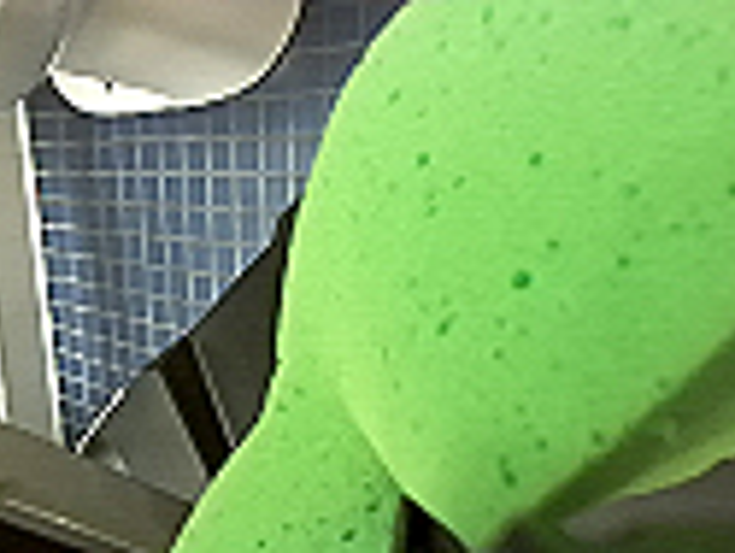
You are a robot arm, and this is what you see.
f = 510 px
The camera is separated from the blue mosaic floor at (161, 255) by 84.9 centimeters.
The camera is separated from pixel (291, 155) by 68.2 centimeters.
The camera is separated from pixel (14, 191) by 98.5 centimeters.
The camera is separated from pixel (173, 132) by 78.3 centimeters.
